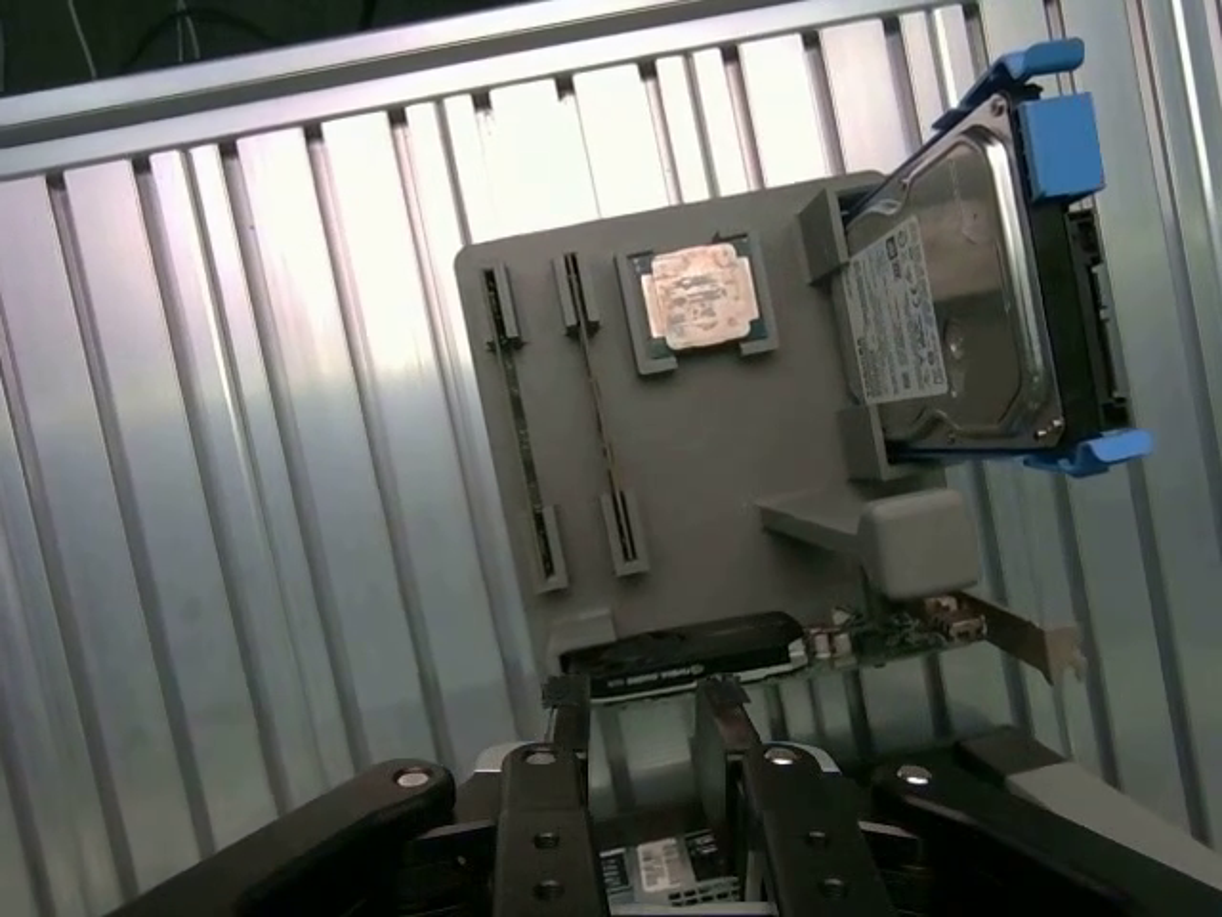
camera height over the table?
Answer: 36 cm
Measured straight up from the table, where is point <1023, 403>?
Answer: 14 cm
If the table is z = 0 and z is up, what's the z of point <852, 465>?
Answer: 2 cm
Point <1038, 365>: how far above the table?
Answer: 15 cm
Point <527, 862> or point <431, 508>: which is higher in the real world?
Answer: point <527, 862>
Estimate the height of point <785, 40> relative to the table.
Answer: 0 cm
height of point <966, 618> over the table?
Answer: 8 cm
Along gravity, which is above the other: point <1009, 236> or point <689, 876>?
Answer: point <1009, 236>
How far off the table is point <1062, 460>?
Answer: 15 cm
